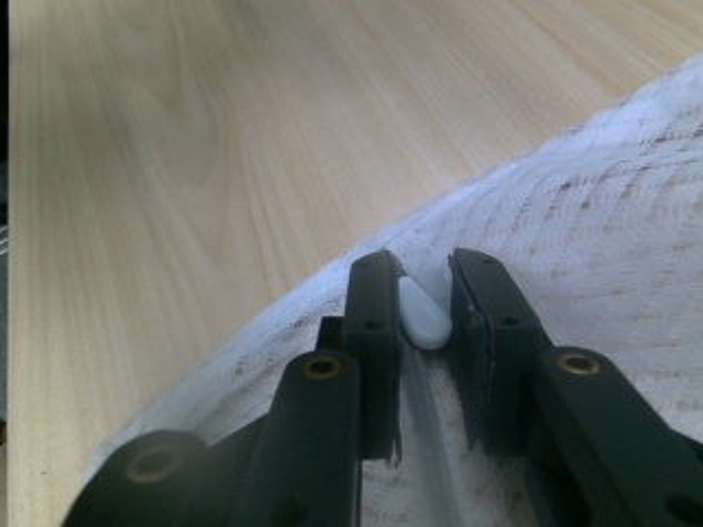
the point at <69, 135>-the point at <638, 352> closer to camera	The point at <638, 352>
camera-to-point at <585, 242> distance	11 cm
true distance the point at <411, 304> to the point at <664, 75>	10 cm
the point at <106, 343> depth estimate	14 cm
depth to the point at <495, 130>	13 cm
the point at <495, 130> ↔ the point at <585, 242> distance	4 cm
